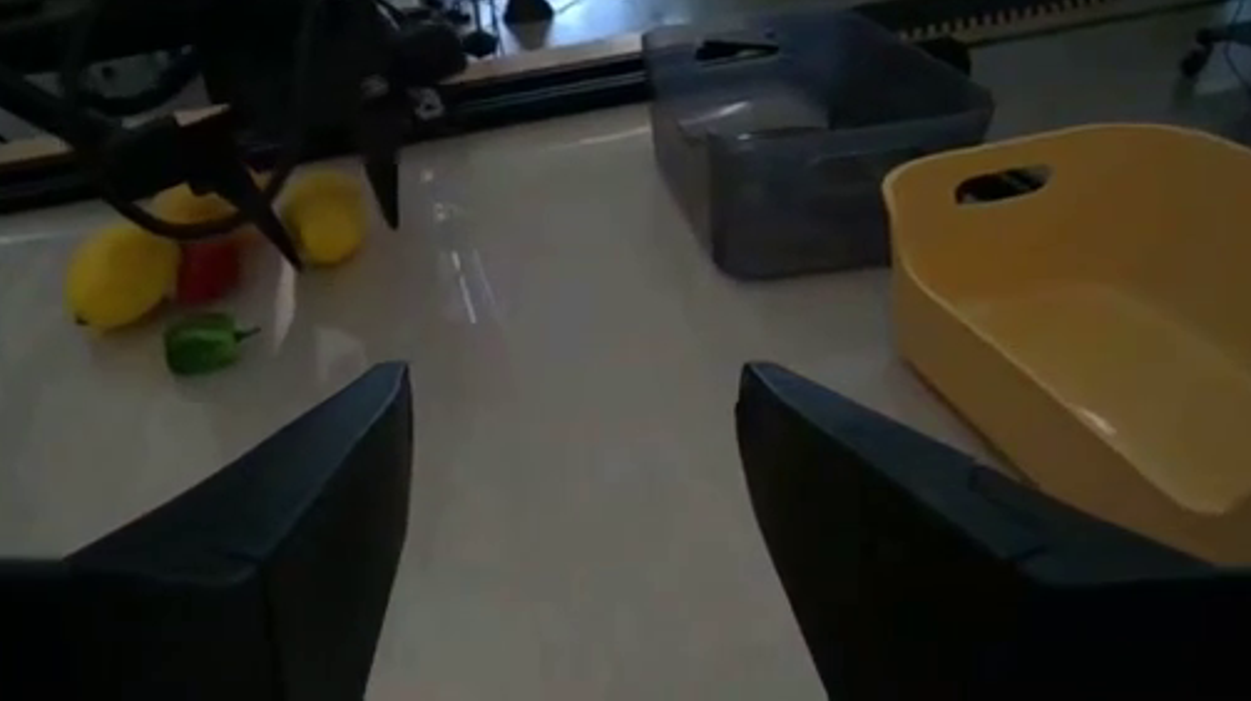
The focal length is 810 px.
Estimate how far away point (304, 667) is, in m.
0.067
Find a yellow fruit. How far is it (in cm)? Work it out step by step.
Location: (128, 262)
Edges: (72, 258), (163, 297)
Apparent size = sqrt((163 - 72)**2 + (297 - 258)**2) = 99 px
Actual size ~ 4.9 cm
Distance = focal length * actual size / apparent size = 810 * 4.9 / 99 = 40.1 cm
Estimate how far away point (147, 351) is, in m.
0.410
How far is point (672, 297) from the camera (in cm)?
40.2
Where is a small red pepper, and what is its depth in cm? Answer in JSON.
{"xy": [210, 264], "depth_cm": 43.7}
